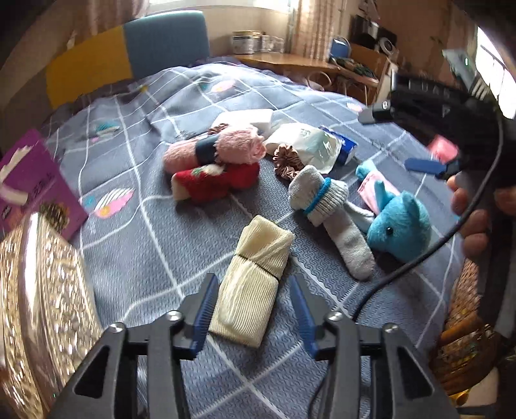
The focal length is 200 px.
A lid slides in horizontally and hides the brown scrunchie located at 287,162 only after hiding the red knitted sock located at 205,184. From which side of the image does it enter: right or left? Left.
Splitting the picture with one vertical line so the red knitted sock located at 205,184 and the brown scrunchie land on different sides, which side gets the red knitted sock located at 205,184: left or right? Left.
